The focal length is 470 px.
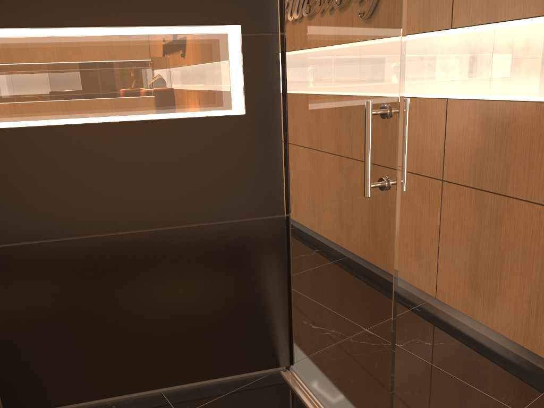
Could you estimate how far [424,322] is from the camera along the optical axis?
3.14 metres

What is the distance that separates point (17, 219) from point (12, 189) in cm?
13

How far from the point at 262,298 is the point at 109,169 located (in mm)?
1018

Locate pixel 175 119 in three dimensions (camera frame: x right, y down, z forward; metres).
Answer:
(-0.44, -0.39, 2.17)

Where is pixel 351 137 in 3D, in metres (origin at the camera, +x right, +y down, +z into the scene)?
(0.30, -0.25, 1.75)

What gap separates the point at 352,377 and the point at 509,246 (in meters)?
1.27

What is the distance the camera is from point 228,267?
2.40 m

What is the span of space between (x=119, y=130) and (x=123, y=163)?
0.48 ft

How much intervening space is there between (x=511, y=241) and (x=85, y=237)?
7.35ft

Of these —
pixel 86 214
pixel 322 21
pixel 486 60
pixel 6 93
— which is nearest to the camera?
pixel 322 21

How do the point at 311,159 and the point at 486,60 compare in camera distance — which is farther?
the point at 486,60

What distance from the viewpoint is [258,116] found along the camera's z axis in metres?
2.25

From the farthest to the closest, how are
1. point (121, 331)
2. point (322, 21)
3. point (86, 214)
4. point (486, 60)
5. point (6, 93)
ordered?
point (486, 60)
point (121, 331)
point (86, 214)
point (6, 93)
point (322, 21)

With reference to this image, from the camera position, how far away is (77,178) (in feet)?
6.97

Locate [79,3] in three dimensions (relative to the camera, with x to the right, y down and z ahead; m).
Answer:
(-0.80, -0.83, 1.96)

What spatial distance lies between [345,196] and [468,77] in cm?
141

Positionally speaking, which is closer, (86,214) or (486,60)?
(86,214)

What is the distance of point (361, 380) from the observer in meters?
1.93

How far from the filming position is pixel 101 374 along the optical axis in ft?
7.83

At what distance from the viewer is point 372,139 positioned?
164cm

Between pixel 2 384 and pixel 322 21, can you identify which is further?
pixel 2 384

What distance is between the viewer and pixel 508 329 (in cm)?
272

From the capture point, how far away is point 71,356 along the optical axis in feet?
7.62
